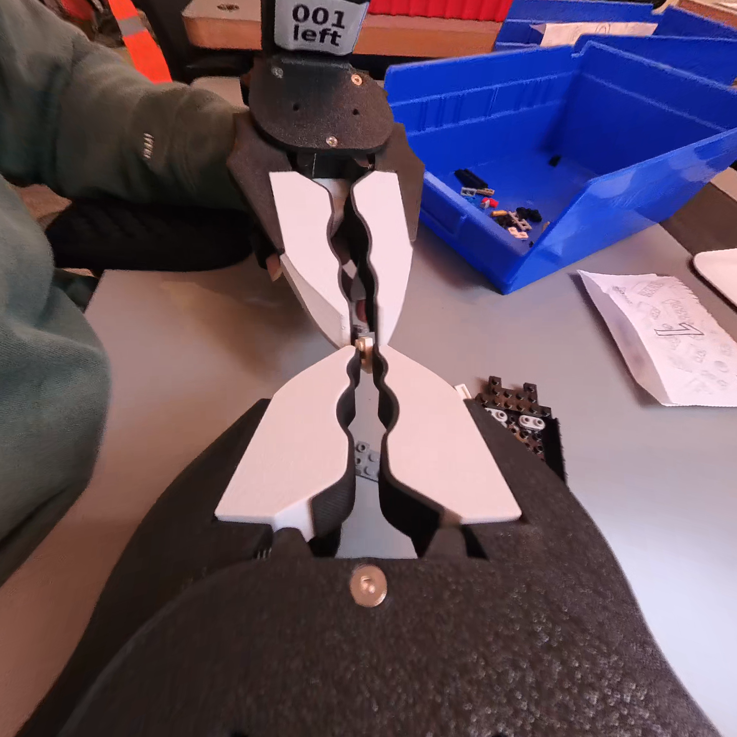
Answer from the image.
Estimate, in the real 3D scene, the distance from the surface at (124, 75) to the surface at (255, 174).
Approx. 22.0 centimetres.
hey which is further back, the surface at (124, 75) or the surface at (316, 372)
The surface at (124, 75).
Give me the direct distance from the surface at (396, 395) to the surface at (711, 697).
Approx. 20.2 centimetres.
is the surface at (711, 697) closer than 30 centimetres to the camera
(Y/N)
Y.
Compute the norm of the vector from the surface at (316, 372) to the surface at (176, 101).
Approx. 26.2 centimetres.
